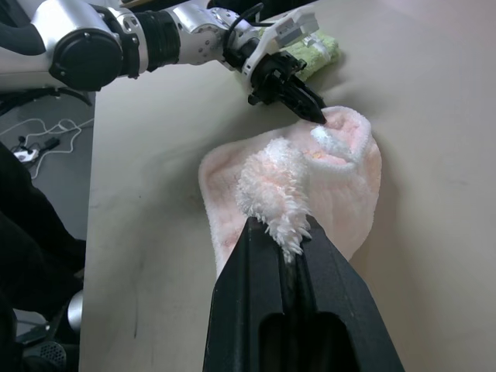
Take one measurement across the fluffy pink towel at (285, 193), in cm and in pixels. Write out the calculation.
True size ≈ 18.4 cm
Edge pixels: (206, 209), (380, 175)
Size in pixels = √((380 - 206)² + (209 - 175)²) = 177 px
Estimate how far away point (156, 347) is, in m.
0.264
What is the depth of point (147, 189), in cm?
38.7
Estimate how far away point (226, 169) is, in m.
0.365
